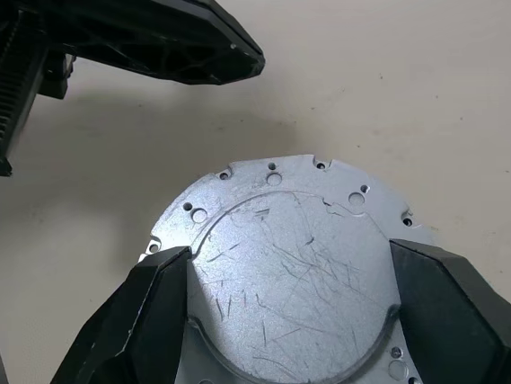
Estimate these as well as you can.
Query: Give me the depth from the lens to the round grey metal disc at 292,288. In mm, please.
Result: 94 millimeters
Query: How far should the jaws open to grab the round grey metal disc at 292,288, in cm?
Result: 6.7 centimeters
